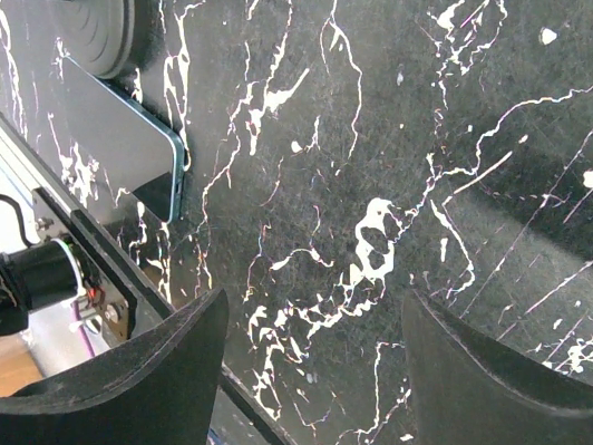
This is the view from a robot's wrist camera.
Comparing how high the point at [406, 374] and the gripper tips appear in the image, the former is lower.
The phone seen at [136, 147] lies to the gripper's left.
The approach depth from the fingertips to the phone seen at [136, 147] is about 187 mm.
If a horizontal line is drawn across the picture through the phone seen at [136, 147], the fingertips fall below it.
